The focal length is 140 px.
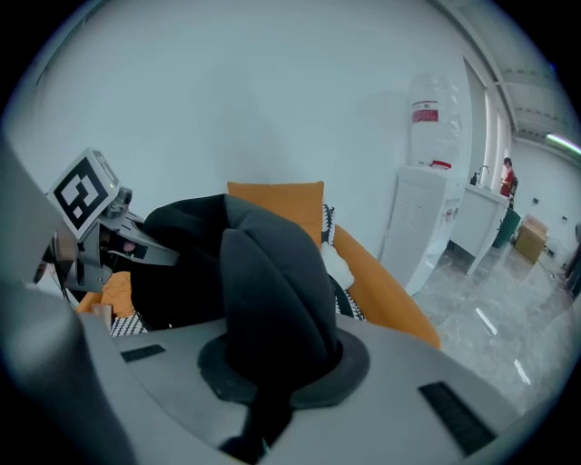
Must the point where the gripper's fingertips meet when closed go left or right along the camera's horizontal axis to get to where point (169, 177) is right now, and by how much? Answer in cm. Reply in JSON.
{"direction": "left", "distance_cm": 53.7}

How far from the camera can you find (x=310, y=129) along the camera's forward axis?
47.5cm

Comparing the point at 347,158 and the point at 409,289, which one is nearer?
the point at 347,158

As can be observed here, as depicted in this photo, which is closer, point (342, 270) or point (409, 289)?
point (342, 270)

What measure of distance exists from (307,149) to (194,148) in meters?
0.470

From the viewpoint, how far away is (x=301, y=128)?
1.541 feet

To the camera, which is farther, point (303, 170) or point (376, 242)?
point (376, 242)

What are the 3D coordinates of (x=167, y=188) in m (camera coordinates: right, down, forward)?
(-0.568, -0.222, 0.489)

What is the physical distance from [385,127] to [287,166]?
0.539 m

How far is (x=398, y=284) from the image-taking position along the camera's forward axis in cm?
33.2

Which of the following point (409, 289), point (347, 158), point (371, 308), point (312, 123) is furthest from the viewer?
point (409, 289)

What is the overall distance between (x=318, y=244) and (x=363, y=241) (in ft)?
1.458

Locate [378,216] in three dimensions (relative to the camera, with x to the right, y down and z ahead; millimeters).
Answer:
(523, -118, 728)

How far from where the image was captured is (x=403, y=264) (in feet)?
2.169

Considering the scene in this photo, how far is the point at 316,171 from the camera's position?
0.566m

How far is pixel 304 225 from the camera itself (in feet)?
1.628

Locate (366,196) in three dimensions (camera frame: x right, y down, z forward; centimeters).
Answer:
(40.4, -21.1, 65.6)

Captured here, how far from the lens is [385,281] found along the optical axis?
35.4 centimetres

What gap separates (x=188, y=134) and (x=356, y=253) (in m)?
0.826

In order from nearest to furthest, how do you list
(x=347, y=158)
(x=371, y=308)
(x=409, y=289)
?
(x=371, y=308), (x=347, y=158), (x=409, y=289)

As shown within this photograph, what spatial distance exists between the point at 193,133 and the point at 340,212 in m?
0.771

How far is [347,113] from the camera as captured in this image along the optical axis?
45.0 centimetres

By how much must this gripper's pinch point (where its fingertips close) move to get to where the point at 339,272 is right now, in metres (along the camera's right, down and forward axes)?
(0.191, 0.079, 0.374)

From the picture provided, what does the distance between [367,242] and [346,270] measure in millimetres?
445

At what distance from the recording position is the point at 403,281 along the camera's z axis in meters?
0.662

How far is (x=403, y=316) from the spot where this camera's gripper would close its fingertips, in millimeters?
362

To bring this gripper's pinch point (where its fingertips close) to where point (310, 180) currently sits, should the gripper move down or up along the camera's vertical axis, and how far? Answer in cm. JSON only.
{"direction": "up", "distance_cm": 30.3}
